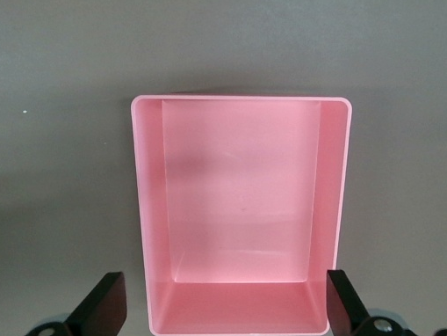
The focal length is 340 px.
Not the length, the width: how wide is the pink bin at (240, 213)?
24.2 centimetres
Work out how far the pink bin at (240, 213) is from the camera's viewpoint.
51.1 centimetres
